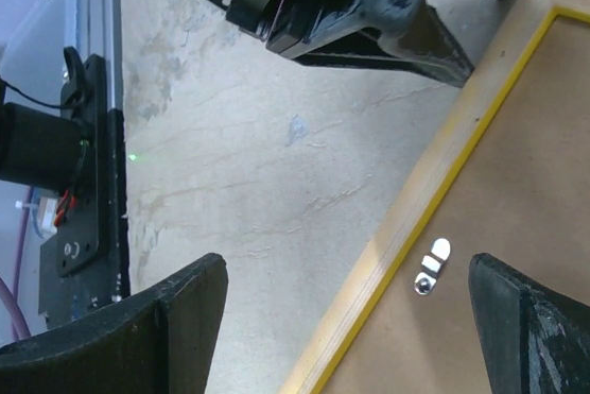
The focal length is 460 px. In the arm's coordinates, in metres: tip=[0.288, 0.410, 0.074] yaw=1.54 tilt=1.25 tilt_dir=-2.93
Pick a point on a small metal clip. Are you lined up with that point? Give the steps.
Small metal clip: pixel (432, 260)
Spot straight below the gripper: (417, 277)
Gap right in the image ≈ 0.007 m
Gap up in the image ≈ 0.006 m
Image right, in the arm's axes = (cos(yaw), sin(yaw)) = (cos(1.54), sin(1.54)) = (0.031, 1.000)
Image up, in the arm's axes = (-sin(yaw), cos(yaw)) = (-1.000, 0.031)
Move = gap right · image right + gap up · image up = 0.007 · (0.031, 1.000) + 0.006 · (-1.000, 0.031) = (-0.006, 0.007) m
New position = tip + move = (0.288, 0.410) + (-0.006, 0.007) = (0.282, 0.417) m
Length of the move = √((-0.006)² + 0.007²) = 0.009 m
Lined up (within 0.02 m)? 0.009 < 0.02, so yes
